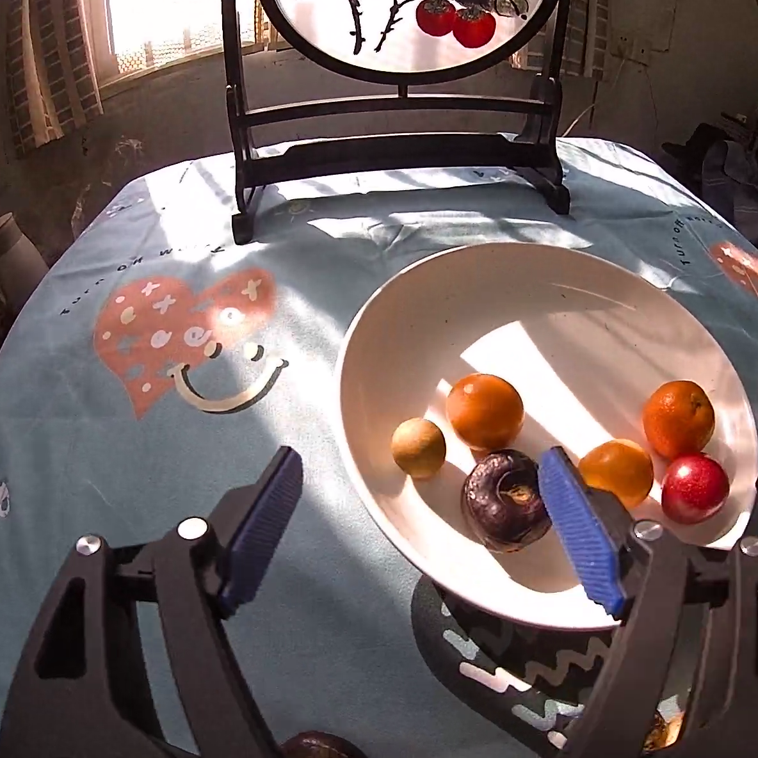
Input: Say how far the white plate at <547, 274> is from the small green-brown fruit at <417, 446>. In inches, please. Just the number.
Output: 7
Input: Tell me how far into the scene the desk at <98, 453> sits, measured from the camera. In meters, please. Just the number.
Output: 0.18
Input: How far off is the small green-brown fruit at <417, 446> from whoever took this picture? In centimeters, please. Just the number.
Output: 17
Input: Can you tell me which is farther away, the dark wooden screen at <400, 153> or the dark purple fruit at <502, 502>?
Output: dark wooden screen
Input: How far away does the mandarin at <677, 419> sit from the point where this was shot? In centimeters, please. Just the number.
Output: 18
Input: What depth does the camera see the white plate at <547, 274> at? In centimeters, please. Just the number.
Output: 28
